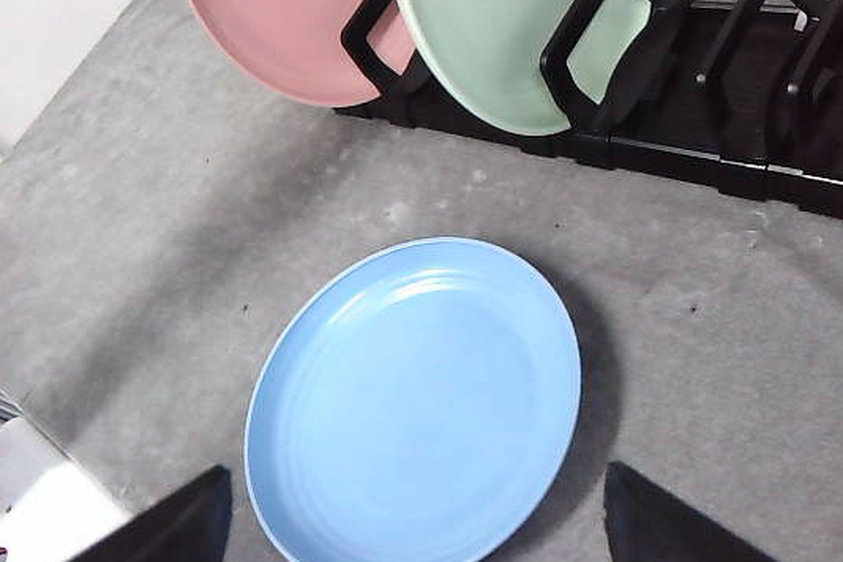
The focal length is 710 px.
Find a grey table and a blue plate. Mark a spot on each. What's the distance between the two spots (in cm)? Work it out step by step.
Grey table: pixel (782, 337), depth: about 33.0 cm
Blue plate: pixel (414, 411), depth: about 39.3 cm
Offset across the image: about 17.5 cm
Depth offset = 39.3 - 33.0 = 6.3 cm
Total distance = sqrt(offset across the image^2 + depth offset^2) = sqrt(17.5^2 + 6.3^2) = 18.6 cm
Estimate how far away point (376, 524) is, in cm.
36.7
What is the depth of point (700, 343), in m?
0.346
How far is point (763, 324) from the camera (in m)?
0.337
